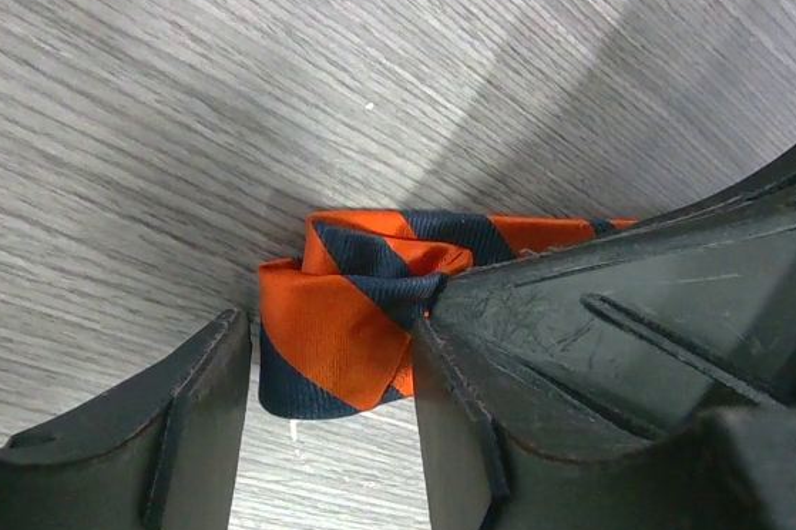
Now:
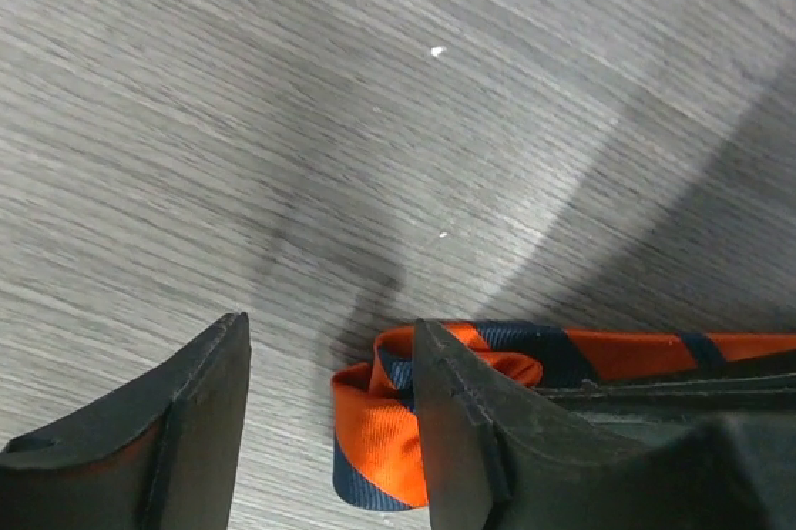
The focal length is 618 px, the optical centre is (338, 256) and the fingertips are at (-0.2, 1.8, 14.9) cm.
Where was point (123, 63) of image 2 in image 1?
out of view
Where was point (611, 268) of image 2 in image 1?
[523, 154]
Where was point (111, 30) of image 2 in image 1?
out of view
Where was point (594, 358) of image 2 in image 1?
[514, 242]
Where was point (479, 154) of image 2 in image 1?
[405, 16]
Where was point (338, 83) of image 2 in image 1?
out of view
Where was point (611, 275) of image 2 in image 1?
[523, 161]
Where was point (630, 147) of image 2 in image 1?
[538, 24]
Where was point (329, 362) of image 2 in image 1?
[248, 261]
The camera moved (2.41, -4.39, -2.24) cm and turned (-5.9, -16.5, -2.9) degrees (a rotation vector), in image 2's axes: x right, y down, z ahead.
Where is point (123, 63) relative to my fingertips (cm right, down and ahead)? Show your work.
Same point in image 1: out of view, so can't triangulate
Depth ≈ 13.3 cm
Right of the camera = (x - centre x) × depth / focal length = (123 - 338) × 13.3 / 618 = -4.6 cm
Down from the camera = (y - centre y) × depth / focal length = (63 - 256) × 13.3 / 618 = -4.2 cm
Offset = (right, down, depth) - fingertips = (-4.6, -4.2, 13.3) - (-0.2, 1.8, 14.9) = (-4.4, -6.0, -1.6) cm
If I closed now, would that point be between the fingertips? no
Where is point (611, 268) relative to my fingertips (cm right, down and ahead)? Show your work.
Same point in image 1: (523, 154)
Lens distortion: small
Without the rotation = (523, 154) rotated by (5.9, 16.5, 2.9) degrees = (758, 83)
Shift in y = 83 - 268 = -185 px
Pixels from centre = 83 - 256 = -173 px
Depth = (focal length × move down - pixels from centre × move ahead) / shift = (618 × (-4.39) - (-173) × (-2.24)) / (-185) = (-2713.02 - 387.52) / (-185) = -3100.54 / (-185) = 16.8 cm
Right of the camera = (x - centre x) × depth / focal length = (611 - 338) × 16.8 / 618 = 7.4 cm
Down from the camera = (y - centre y) × depth / focal length = (268 - 256) × 16.8 / 618 = 0.3 cm
Offset = (right, down, depth) - fingertips = (7.4, 0.3, 16.8) - (-0.2, 1.8, 14.9) = (7.6, -1.5, 1.9) cm
If I closed now, would that point be between the fingertips? no
